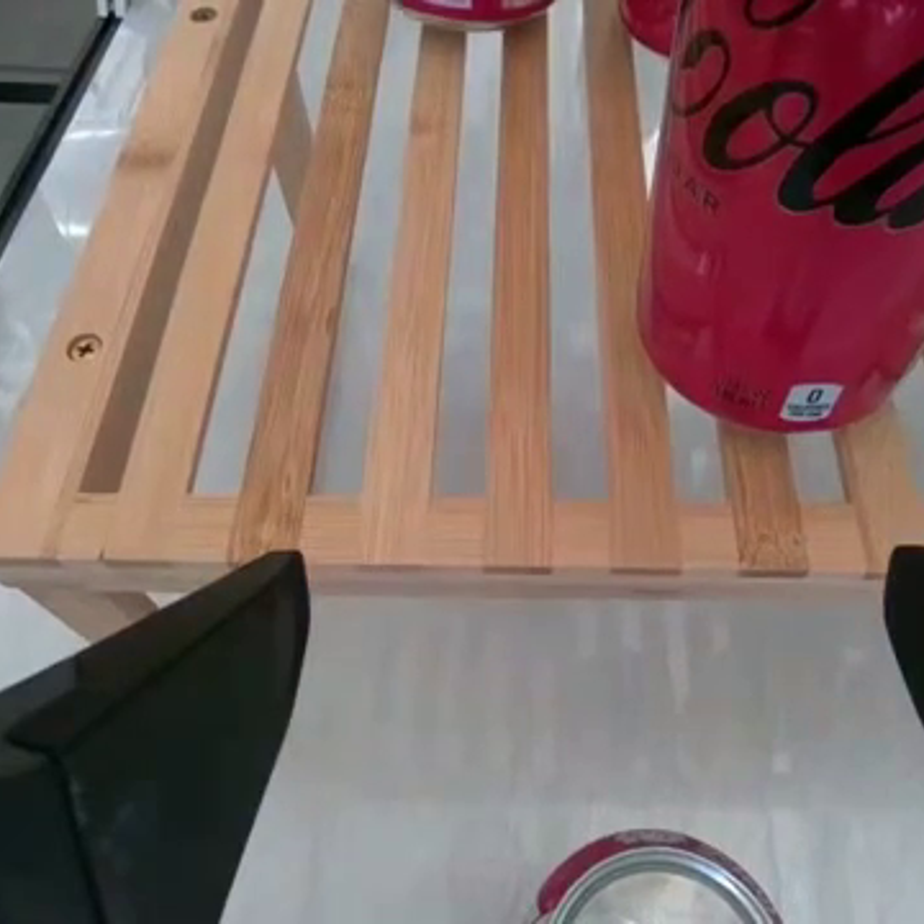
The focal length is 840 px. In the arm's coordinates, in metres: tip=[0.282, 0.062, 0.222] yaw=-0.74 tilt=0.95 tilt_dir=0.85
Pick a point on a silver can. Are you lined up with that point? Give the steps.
Silver can: pixel (642, 876)
Going straight down, the gripper lands at: (570, 864)
Gap right in the picture ≈ 0.013 m
Gap up in the picture ≈ -0.019 m
Picture right, in the arm's axes = (cos(yaw), sin(yaw)) = (cos(-0.74), sin(-0.74)) = (0.738, -0.674)
Picture up, in the arm's axes = (-sin(yaw), cos(yaw)) = (0.674, 0.738)
Move = gap right · picture right + gap up · picture up = 0.013 · (0.738, -0.674) + (-0.019) · (0.674, 0.738) = (-0.003, -0.023) m
Target = tip + move = (0.282, 0.062) + (-0.003, -0.023) = (0.279, 0.039) m
Distance to move = √((-0.003)² + (-0.023)²) = 0.023 m
Lined up (within 0.02 m)? 0.023 ≥ 0.02, so no
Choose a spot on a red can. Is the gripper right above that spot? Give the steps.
Red can: pixel (866, 116)
Going straight down, the gripper lands at: (570, 864)
Gap right in the picture ≈ 0.038 m
Gap up in the picture ≈ 0.059 m
Picture right, in the arm's axes = (cos(yaw), sin(yaw)) = (cos(-0.74), sin(-0.74)) = (0.738, -0.674)
Picture up, in the arm's axes = (-sin(yaw), cos(yaw)) = (0.674, 0.738)
Move = gap right · picture right + gap up · picture up = 0.038 · (0.738, -0.674) + 0.059 · (0.674, 0.738) = (0.068, 0.018) m
Target = tip + move = (0.282, 0.062) + (0.068, 0.018) = (0.350, 0.080) m
Distance to move = √(0.068² + 0.018²) = 0.070 m
Lined up (within 0.02 m)? 0.070 ≥ 0.02, so no
